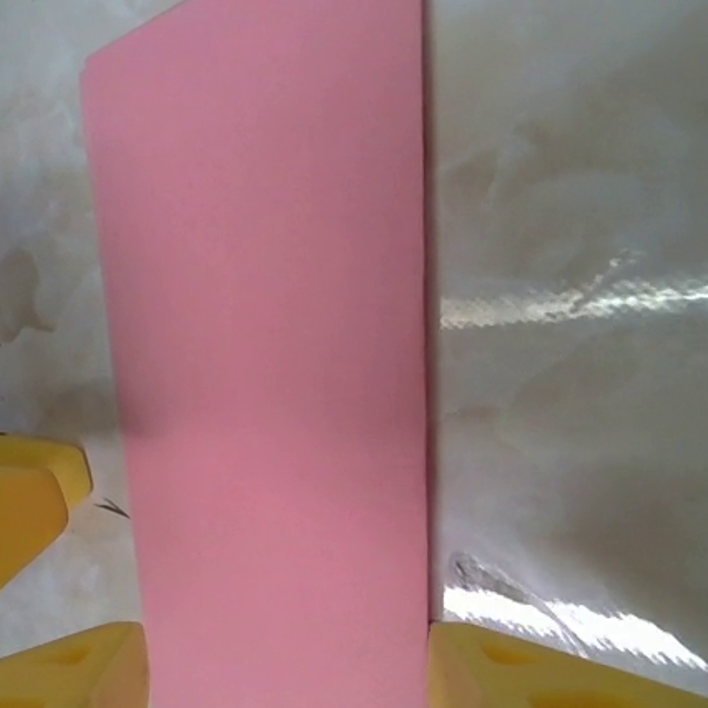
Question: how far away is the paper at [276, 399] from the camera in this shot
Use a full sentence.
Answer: The depth of the paper is 14.0 centimeters.

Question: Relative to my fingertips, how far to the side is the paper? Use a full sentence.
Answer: The TCP must translate sideways to align with the paper, by 0.2 centimeters left.

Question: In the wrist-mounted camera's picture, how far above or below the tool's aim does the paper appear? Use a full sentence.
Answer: The vertical component of the paper's offset from the gripper axis, in the wrist image, is 1.3 centimeters up.

